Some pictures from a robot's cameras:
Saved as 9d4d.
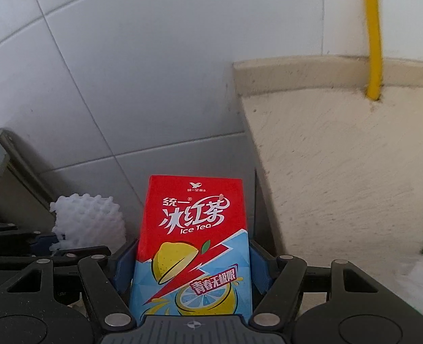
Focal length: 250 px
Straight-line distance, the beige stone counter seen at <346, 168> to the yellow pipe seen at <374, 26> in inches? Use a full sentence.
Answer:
The estimated distance from the yellow pipe seen at <374, 26> to the beige stone counter seen at <346, 168> is 7.6 inches.
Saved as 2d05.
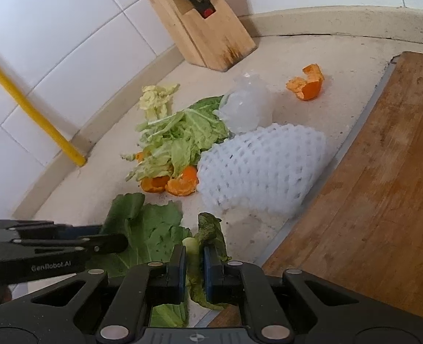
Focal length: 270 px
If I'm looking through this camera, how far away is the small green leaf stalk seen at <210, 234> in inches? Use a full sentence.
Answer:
The image puts the small green leaf stalk seen at <210, 234> at a depth of 5.5 inches.
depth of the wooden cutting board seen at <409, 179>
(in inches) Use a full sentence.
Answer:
The z-distance from the camera to the wooden cutting board seen at <409, 179> is 5.0 inches.
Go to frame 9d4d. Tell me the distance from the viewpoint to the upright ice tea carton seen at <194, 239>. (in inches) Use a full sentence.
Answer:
The upright ice tea carton seen at <194, 239> appears at a camera distance of 4.7 inches.
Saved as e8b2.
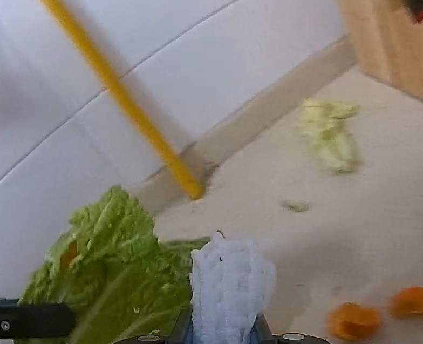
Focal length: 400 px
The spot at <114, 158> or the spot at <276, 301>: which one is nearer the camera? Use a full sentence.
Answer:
For the spot at <114, 158> versus the spot at <276, 301>, closer to the camera is the spot at <276, 301>.
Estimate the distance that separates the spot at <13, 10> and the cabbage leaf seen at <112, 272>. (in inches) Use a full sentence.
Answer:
The spot at <13, 10> and the cabbage leaf seen at <112, 272> sit about 14.3 inches from each other.
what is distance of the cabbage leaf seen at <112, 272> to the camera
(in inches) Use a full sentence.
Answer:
From the look of it, the cabbage leaf seen at <112, 272> is 7.7 inches from the camera.
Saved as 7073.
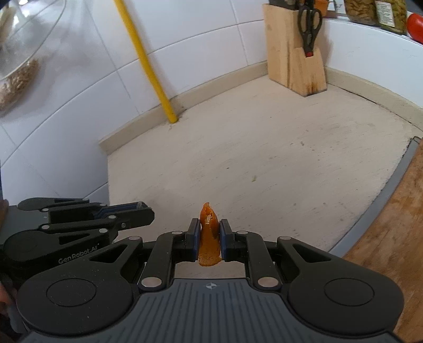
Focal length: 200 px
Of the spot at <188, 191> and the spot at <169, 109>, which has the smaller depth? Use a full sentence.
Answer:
Between the spot at <188, 191> and the spot at <169, 109>, the one closer to the camera is the spot at <188, 191>.
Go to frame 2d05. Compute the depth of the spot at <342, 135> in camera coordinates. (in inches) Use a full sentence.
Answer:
Relative to the camera, the spot at <342, 135> sits at a depth of 8.0 inches.
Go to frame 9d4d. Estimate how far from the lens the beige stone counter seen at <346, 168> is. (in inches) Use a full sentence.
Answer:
Relative to the camera, the beige stone counter seen at <346, 168> sits at a depth of 8.3 inches.
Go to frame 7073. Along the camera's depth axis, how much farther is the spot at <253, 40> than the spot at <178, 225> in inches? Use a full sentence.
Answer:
How much farther the spot at <253, 40> is than the spot at <178, 225> from the camera: 6.8 inches.
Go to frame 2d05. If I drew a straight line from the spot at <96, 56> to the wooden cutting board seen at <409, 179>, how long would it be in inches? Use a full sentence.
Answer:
The straight-line distance between the spot at <96, 56> and the wooden cutting board seen at <409, 179> is 20.4 inches.
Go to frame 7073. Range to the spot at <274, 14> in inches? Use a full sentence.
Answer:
The range from the camera to the spot at <274, 14> is 11.1 inches.
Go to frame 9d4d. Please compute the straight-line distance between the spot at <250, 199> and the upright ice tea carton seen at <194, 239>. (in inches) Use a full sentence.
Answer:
The segment joining the spot at <250, 199> and the upright ice tea carton seen at <194, 239> has a length of 14.7 inches.
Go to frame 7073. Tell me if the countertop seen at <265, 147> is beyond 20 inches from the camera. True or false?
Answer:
false
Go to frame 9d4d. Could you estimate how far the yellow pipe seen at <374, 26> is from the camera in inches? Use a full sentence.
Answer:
The distance from the camera to the yellow pipe seen at <374, 26> comes out to 8.8 inches.
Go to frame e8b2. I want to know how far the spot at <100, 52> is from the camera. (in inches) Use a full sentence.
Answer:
The camera is separated from the spot at <100, 52> by 17.8 inches.
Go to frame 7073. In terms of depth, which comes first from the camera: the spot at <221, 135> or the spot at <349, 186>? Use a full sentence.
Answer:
Comparing how far the spot at <221, 135> and the spot at <349, 186> are from the camera, the nearer is the spot at <349, 186>.
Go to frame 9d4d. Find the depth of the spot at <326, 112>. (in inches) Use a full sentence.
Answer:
From where the picture was taken, the spot at <326, 112> is about 10.4 inches away.
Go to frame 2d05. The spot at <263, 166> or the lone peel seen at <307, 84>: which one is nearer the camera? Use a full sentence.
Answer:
In the comparison between the spot at <263, 166> and the lone peel seen at <307, 84>, the closer to the camera is the spot at <263, 166>.
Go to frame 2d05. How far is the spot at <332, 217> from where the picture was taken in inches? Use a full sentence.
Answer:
The distance from the camera to the spot at <332, 217> comes out to 5.5 inches.
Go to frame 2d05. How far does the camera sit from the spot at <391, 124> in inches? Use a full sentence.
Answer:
Relative to the camera, the spot at <391, 124> sits at a depth of 6.1 inches.
